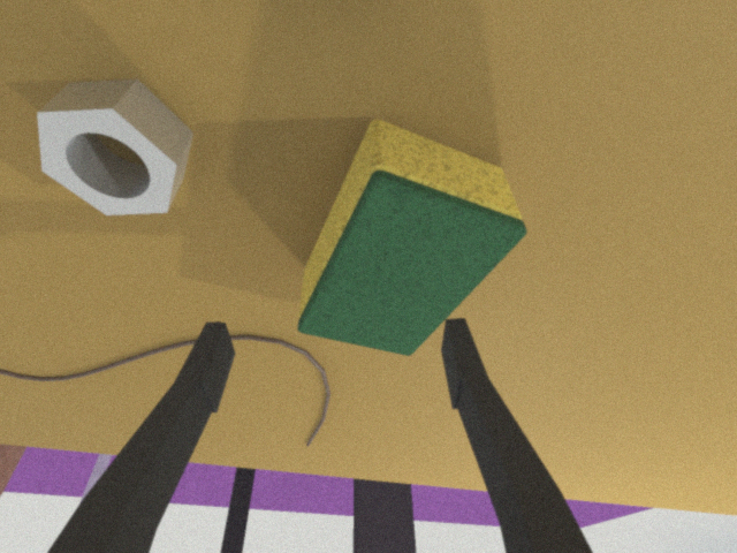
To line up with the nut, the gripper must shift left.
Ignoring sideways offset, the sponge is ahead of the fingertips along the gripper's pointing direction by 0.9 in.
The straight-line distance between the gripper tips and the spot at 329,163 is 2.6 in.
